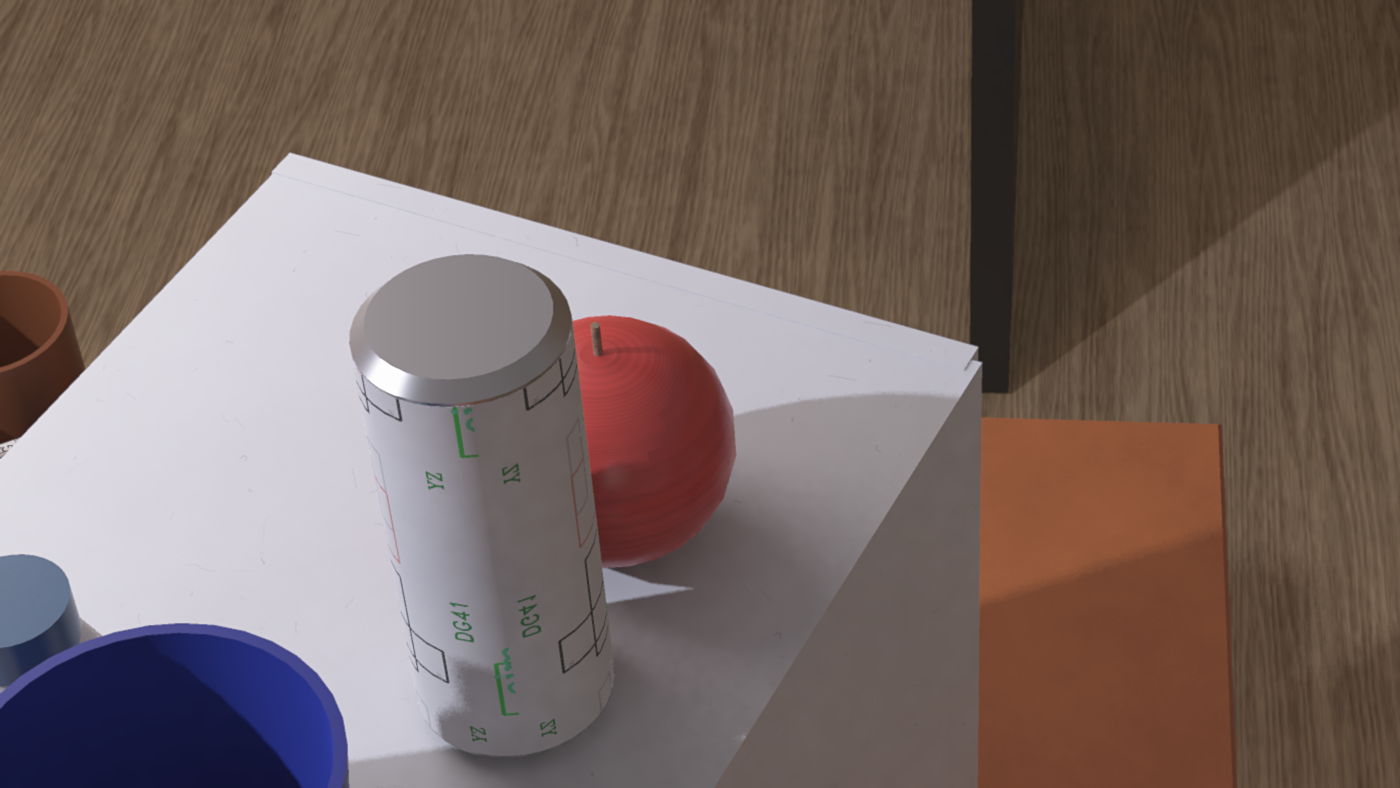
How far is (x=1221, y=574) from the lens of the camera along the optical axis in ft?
3.99

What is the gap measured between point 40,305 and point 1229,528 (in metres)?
1.30

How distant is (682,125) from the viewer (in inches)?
110.58

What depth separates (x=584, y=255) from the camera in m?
0.89

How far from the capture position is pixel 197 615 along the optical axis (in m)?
0.79

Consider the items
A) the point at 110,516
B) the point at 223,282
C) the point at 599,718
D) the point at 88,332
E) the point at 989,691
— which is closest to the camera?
the point at 599,718

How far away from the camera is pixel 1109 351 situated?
252.7 cm

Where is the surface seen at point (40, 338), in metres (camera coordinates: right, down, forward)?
(-0.306, -0.026, 1.316)

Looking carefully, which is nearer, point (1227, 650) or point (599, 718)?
point (599, 718)

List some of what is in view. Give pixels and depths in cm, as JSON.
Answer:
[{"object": "can", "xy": [487, 501], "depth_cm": 67.4}]

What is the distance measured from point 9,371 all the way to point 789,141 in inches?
63.05

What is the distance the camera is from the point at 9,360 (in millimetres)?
1327

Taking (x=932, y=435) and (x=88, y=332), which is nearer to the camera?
(x=932, y=435)

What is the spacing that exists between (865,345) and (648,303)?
70mm

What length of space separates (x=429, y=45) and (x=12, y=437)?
1710mm

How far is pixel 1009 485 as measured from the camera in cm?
126.3

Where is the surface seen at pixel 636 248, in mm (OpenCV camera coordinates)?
(-60, -137, 2673)

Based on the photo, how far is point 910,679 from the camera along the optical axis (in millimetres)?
868
